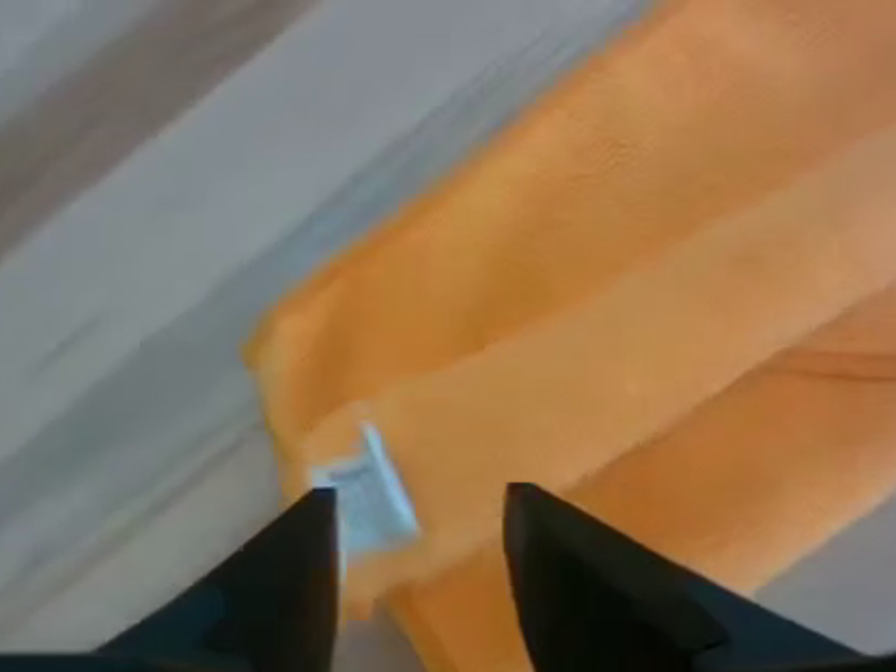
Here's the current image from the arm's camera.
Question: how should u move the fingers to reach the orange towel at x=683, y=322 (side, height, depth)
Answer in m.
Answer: 0.067 m to the right, 0.016 m up, 0.063 m forward

